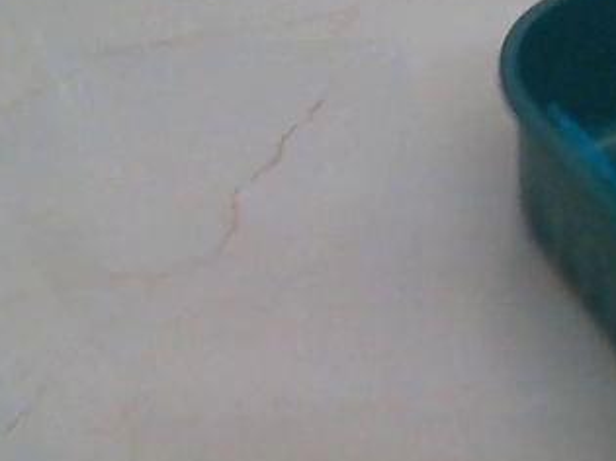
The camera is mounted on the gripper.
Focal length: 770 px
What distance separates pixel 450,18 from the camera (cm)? Roughly 37.3 cm.
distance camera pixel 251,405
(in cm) Pixel 251,405 sits about 24.3 cm away.
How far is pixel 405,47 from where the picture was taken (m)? Around 0.362 m.
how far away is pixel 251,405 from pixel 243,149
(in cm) I get 12.5 cm.
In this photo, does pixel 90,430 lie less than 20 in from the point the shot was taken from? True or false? true
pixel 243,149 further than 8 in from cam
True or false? true
